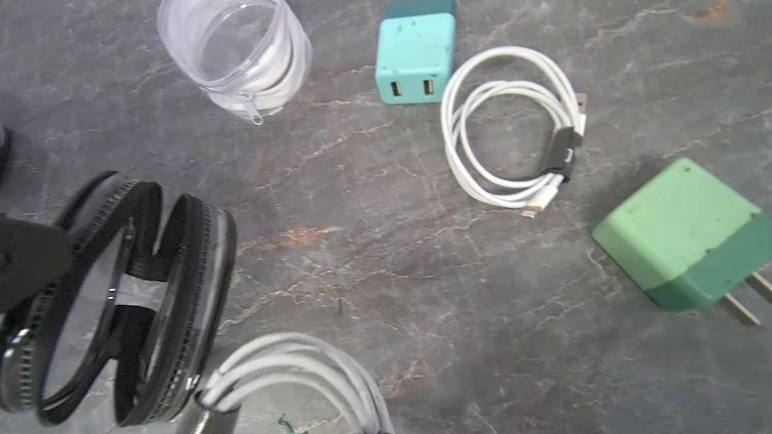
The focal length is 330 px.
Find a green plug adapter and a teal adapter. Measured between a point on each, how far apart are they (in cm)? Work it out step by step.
Green plug adapter: at (691, 240), depth ≈ 13.0 cm
Teal adapter: at (419, 24), depth ≈ 18.3 cm
Difference across the image ≈ 15.0 cm
Depth difference = 18.3 - 13.0 = 5.3 cm
Total distance = sqrt(difference across the image^2 + depth difference^2) = sqrt(15.0^2 + 5.3^2) = 15.9 cm
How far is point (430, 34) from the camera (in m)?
0.180
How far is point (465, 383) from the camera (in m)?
0.160
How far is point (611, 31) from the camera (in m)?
0.184
